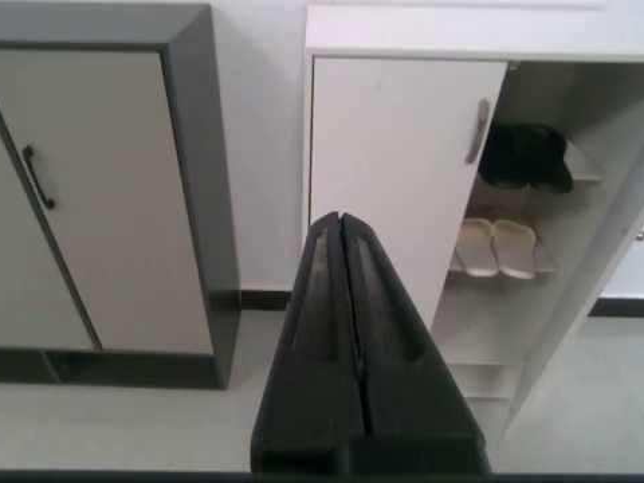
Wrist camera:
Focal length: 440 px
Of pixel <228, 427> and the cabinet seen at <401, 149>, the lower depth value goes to the cabinet seen at <401, 149>.
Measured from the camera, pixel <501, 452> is 37 inches away.
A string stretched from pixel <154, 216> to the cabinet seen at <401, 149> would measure 15 inches.
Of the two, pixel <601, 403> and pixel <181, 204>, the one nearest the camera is pixel <181, 204>.
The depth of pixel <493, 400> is 40 inches.
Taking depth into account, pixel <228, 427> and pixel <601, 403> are 33 inches apart.
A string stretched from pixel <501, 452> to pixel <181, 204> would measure 32 inches.
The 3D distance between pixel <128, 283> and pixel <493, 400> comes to 33 inches.
